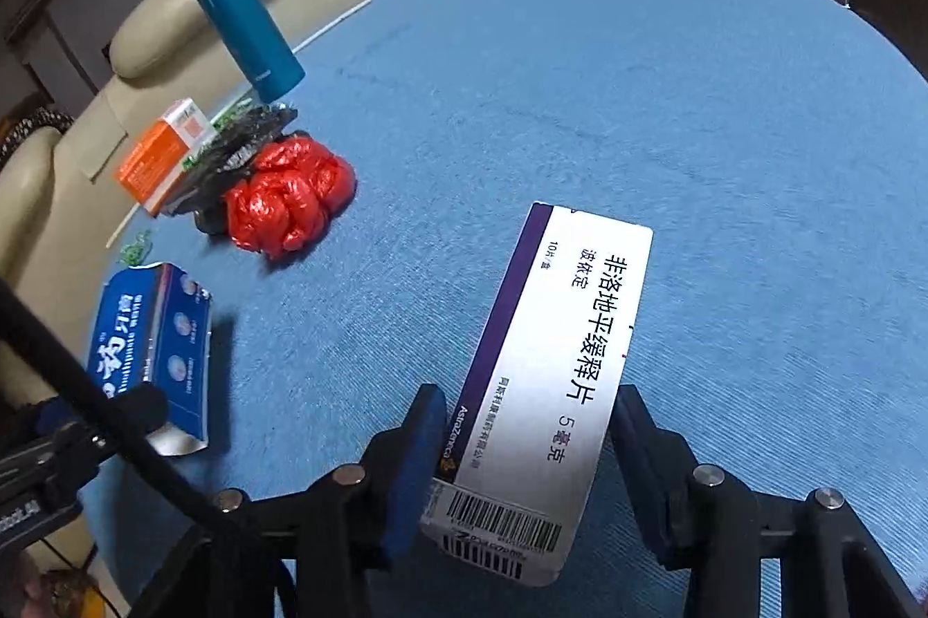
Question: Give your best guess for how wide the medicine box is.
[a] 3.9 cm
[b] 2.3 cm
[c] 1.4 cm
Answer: [a]

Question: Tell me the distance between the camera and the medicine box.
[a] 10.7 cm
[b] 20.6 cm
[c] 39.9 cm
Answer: [a]

